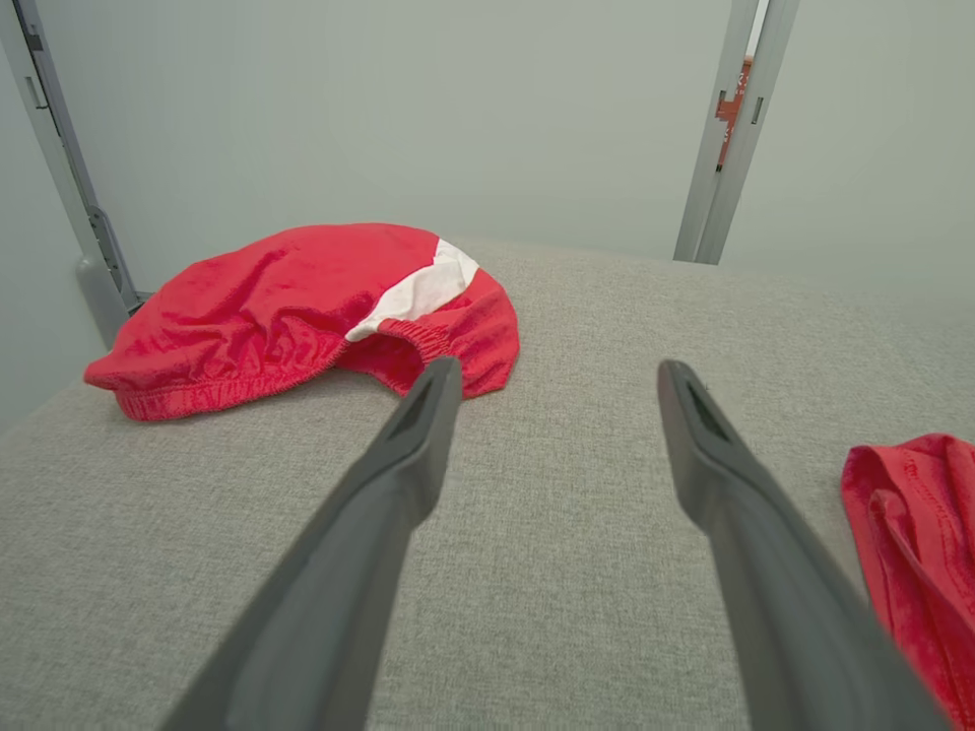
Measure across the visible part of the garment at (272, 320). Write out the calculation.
Physical size ≈ 21.8 cm
Edge pixels: (120, 331), (510, 303)
Size in the image = √((510 − 120)² + (331 − 303)²) = 391 px
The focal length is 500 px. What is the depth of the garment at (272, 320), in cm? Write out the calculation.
Distance from the camera = focal length × physical size / size in the image = 500 × 21.8 / 391 = 27.9 cm
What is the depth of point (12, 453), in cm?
23.6
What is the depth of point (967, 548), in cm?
19.2
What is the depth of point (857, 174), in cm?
72.1
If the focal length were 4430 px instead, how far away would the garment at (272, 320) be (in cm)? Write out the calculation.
Distance from the camera = focal length × physical size / size in the image = 4430 × 21.8 / 391 = 247.0 cm
